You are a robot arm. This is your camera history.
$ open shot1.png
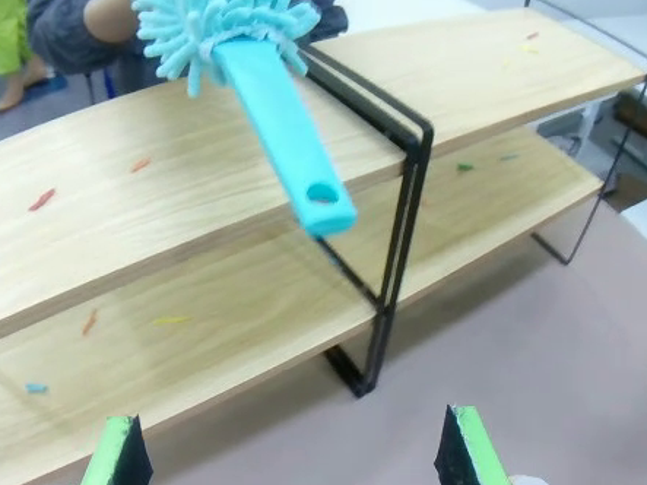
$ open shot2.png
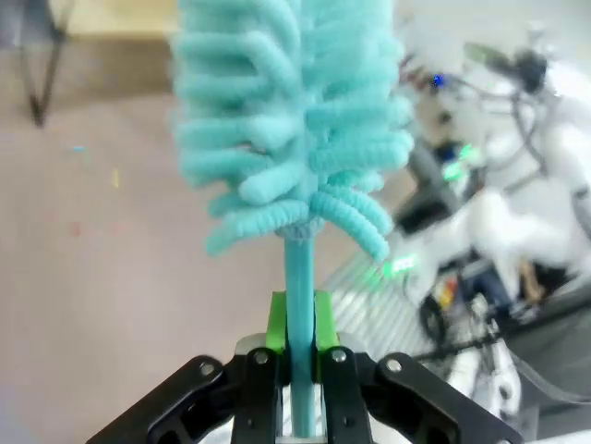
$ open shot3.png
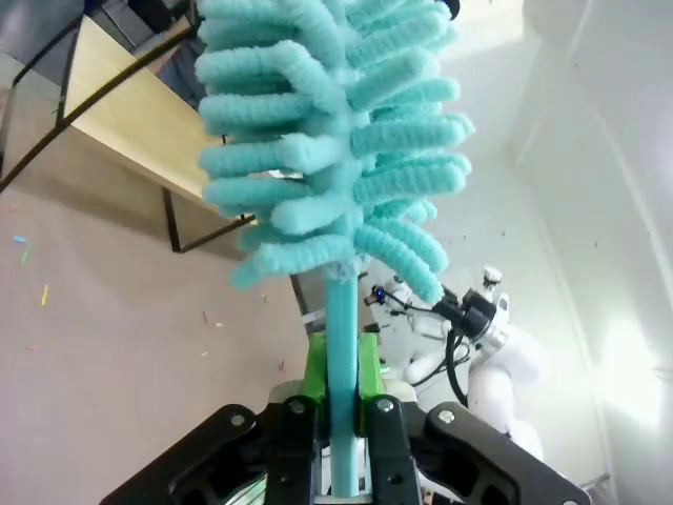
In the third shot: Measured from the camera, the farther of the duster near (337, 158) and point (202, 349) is point (202, 349).
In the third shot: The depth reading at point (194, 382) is 614 mm.
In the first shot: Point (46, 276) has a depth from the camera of 279 mm.
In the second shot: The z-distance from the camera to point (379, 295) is 928 mm.
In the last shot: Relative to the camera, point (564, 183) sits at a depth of 2690 mm.
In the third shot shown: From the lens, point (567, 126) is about 2356 mm away.
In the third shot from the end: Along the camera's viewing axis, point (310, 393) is 612 mm out.
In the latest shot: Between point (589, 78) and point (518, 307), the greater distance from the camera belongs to point (518, 307).
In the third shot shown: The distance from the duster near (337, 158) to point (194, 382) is 629 mm.
